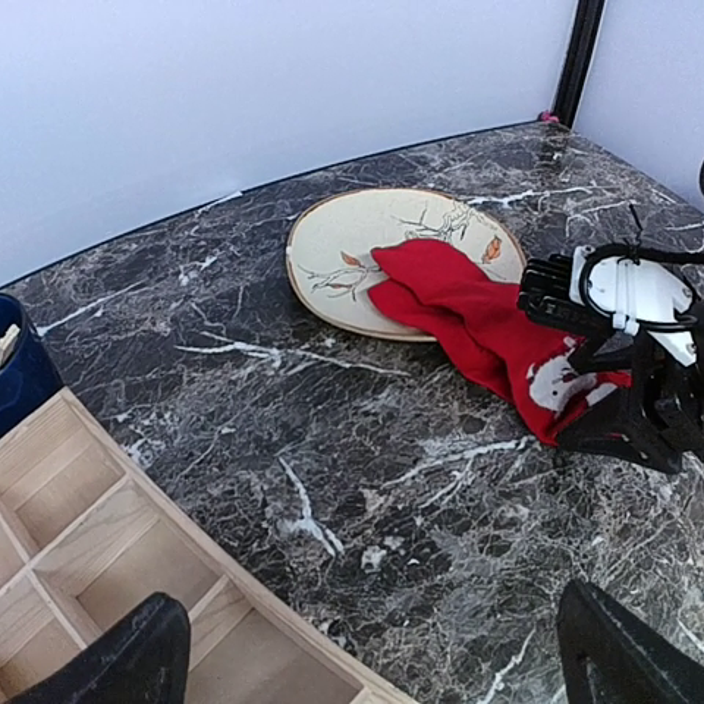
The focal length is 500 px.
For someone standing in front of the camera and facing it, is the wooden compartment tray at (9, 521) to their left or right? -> right
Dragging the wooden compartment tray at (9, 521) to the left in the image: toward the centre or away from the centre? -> away from the centre
